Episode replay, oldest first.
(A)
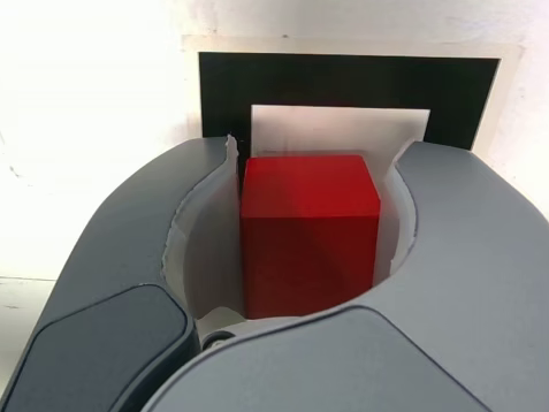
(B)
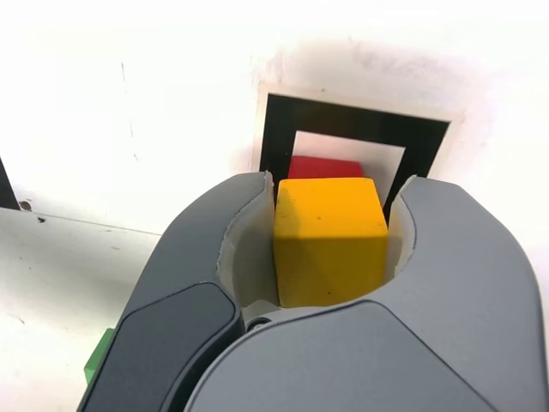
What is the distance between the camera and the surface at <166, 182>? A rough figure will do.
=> 21cm
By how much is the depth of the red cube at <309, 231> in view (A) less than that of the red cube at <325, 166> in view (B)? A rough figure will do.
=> 6cm
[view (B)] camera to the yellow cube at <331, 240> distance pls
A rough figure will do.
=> 12cm
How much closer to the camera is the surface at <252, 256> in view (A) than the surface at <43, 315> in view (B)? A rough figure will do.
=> 18cm
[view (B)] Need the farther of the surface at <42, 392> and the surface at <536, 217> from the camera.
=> the surface at <42, 392>
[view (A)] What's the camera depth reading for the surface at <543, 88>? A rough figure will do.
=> 15cm
